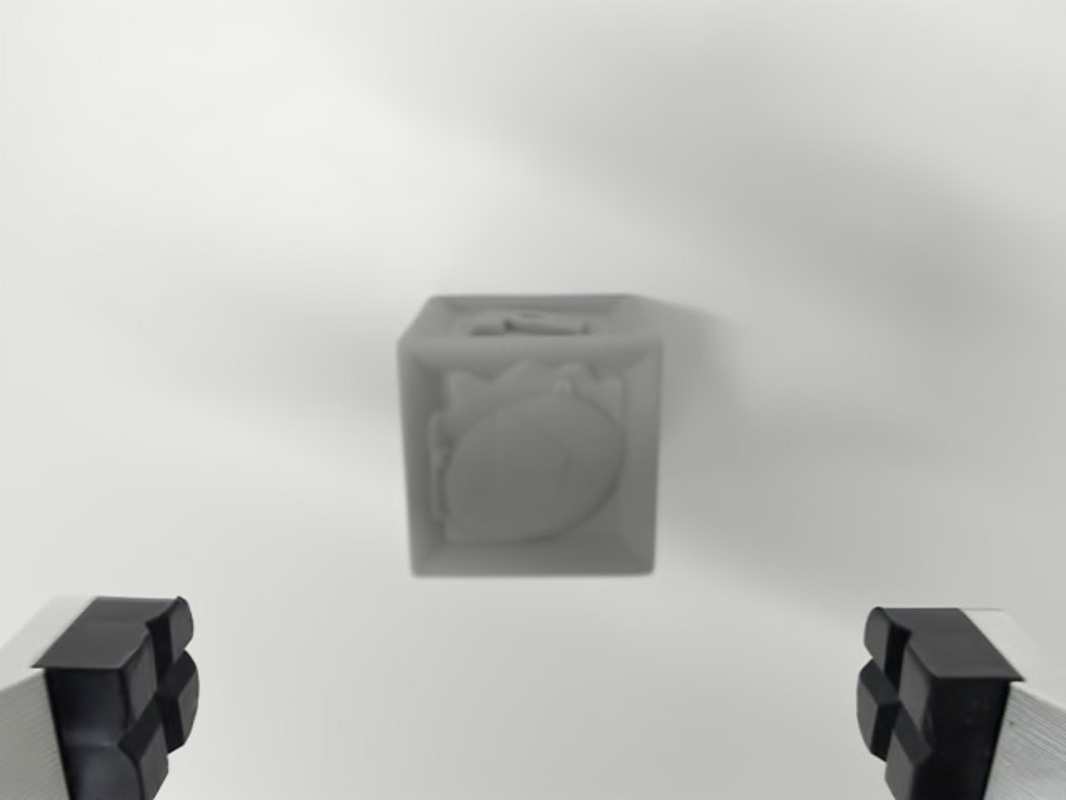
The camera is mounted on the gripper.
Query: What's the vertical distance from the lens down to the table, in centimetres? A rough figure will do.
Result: 22 cm
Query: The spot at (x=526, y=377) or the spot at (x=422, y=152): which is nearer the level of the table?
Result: the spot at (x=422, y=152)
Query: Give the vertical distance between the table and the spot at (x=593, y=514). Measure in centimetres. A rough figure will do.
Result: 5 cm
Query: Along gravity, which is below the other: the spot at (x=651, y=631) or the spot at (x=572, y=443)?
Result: the spot at (x=651, y=631)
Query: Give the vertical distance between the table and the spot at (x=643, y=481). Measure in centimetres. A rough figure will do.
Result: 5 cm
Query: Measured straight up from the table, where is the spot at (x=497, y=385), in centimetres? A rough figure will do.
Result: 5 cm
